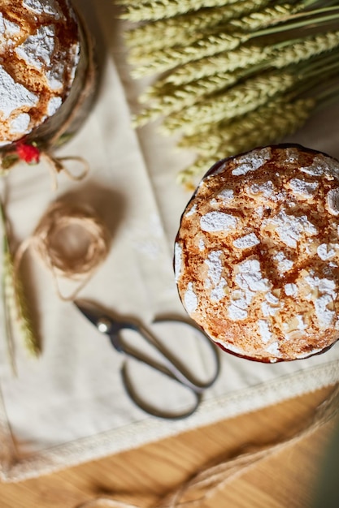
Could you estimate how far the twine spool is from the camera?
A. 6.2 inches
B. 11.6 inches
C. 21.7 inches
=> C
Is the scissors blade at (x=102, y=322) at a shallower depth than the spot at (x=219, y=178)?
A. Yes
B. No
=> B
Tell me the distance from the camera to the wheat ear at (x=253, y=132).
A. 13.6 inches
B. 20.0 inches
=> B
